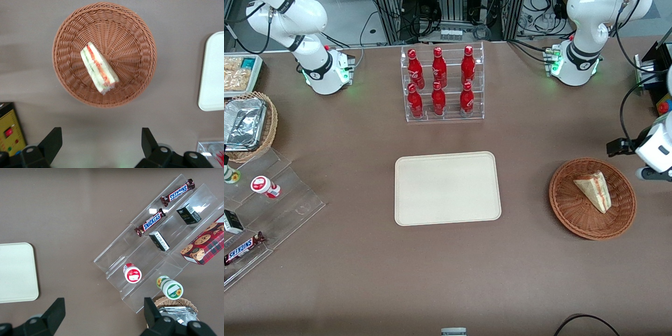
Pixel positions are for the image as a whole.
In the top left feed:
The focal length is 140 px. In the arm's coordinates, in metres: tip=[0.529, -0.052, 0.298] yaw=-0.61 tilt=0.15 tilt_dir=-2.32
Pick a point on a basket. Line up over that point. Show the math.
Basket: pixel (67, 42)
Going straight down, the gripper lands at: (108, 84)
Gap right in the picture ≈ -0.123 m
Gap up in the picture ≈ 0.101 m
Picture right, in the arm's axes = (cos(yaw), sin(yaw)) = (cos(-0.61), sin(-0.61)) = (0.820, -0.573)
Picture up, in the arm's axes = (-sin(yaw), cos(yaw)) = (0.573, 0.820)
Move = gap right × picture right + gap up × picture up = -0.123 × (0.820, -0.573) + 0.101 × (0.573, 0.820) = (-0.043, 0.153) m
Target = tip + move = (0.529, -0.052) + (-0.043, 0.153) = (0.486, 0.101) m
Distance to move = √((-0.043)² + 0.153²) = 0.159 m
Lined up to begin with (within 0.02 m)? 0.159 ≥ 0.02, so no
